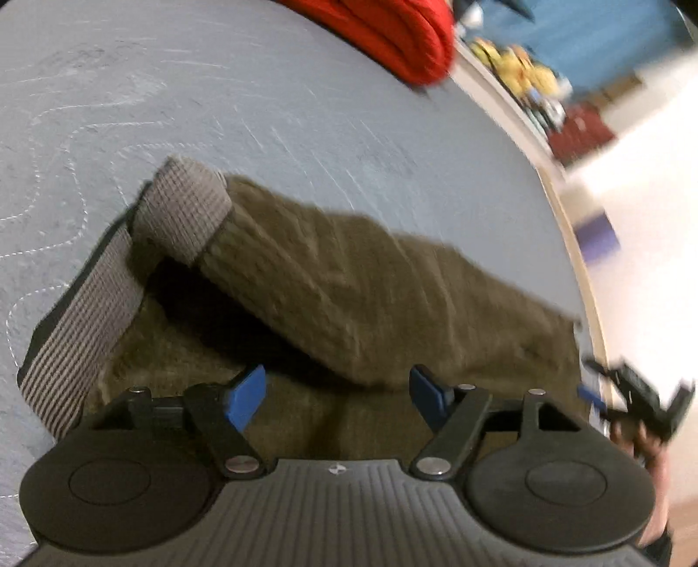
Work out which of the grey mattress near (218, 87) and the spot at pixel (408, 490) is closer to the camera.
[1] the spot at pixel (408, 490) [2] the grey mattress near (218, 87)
[1] the spot at pixel (408, 490)
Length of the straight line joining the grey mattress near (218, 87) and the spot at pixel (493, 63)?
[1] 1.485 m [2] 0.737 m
[1] 1.485 m
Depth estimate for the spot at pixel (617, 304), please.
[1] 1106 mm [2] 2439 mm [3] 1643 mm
[1] 1106 mm
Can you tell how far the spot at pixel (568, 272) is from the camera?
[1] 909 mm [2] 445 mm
[1] 909 mm
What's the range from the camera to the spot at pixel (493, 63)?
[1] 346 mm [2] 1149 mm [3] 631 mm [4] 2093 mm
[2] 1149 mm
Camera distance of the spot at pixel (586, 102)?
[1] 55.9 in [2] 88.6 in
[1] 55.9 in
